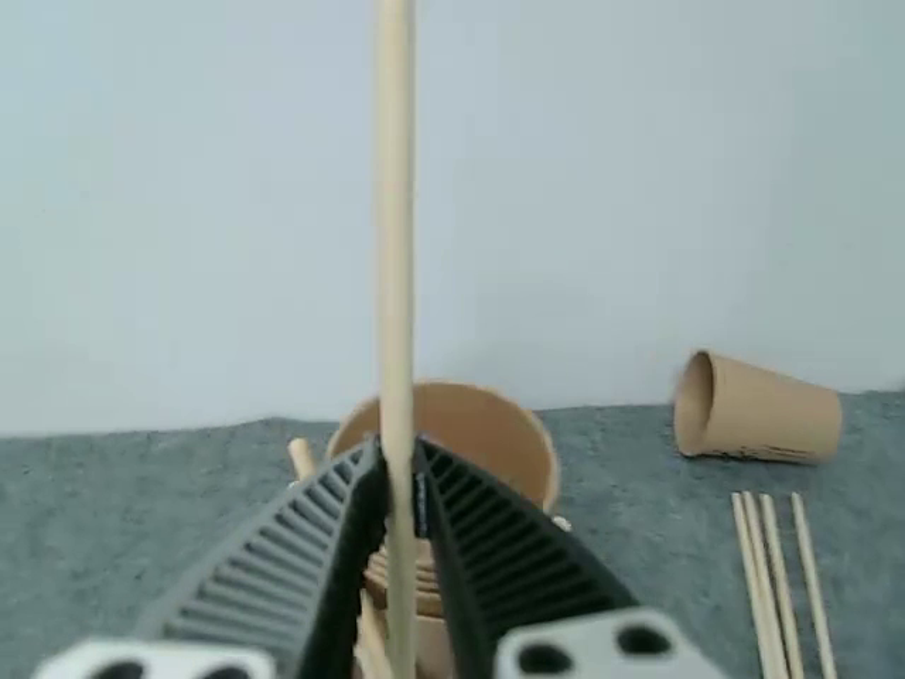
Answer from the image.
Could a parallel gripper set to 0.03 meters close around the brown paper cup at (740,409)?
no
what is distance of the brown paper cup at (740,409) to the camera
~39.0 centimeters
